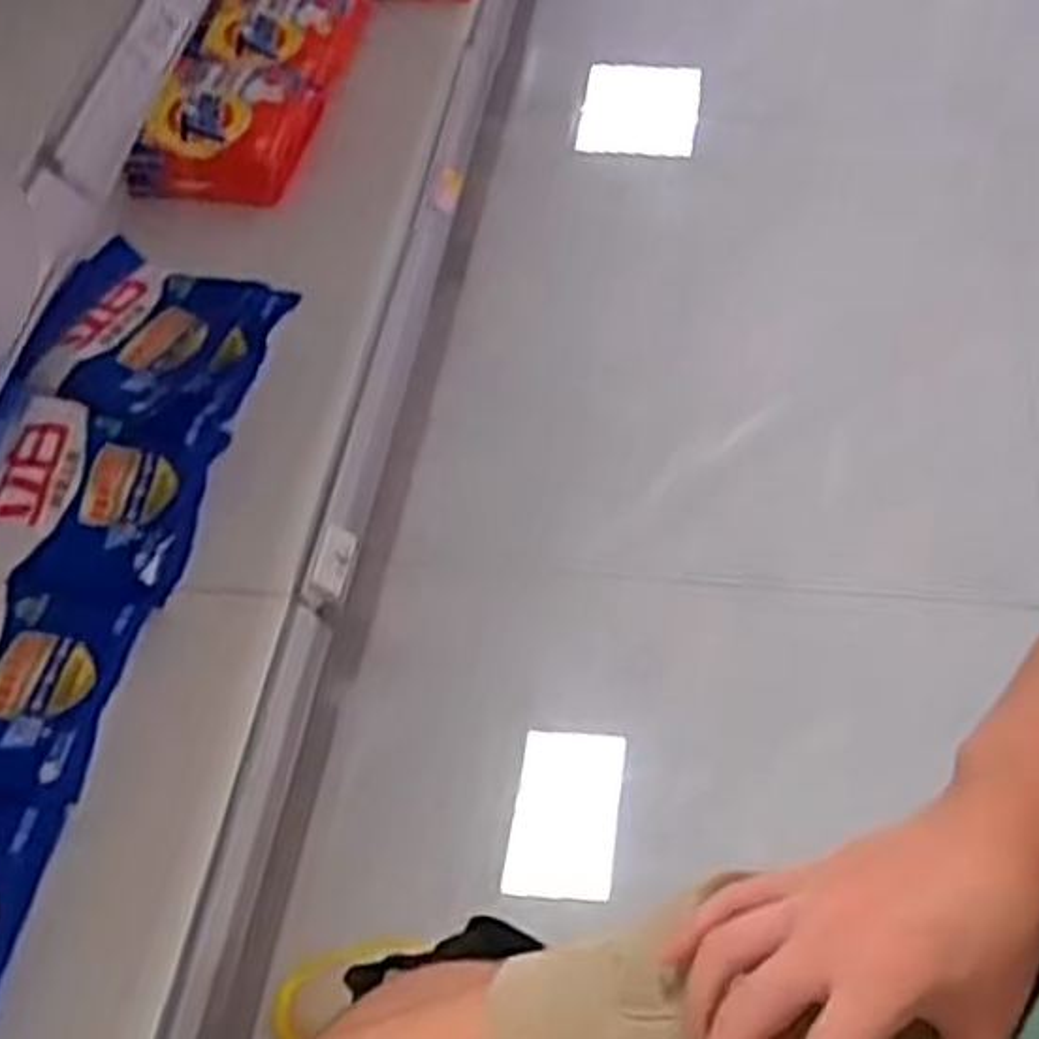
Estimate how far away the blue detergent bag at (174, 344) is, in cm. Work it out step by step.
Edges: (49, 300), (260, 367)
Physical size ≈ 23.4 cm
Apparent size = √((260 - 49)² + (367 - 300)²) = 221 px
Focal length ≈ 1240 px
Distance = focal length × physical size / apparent size = 1240 × 23.4 / 221 = 131.3 cm
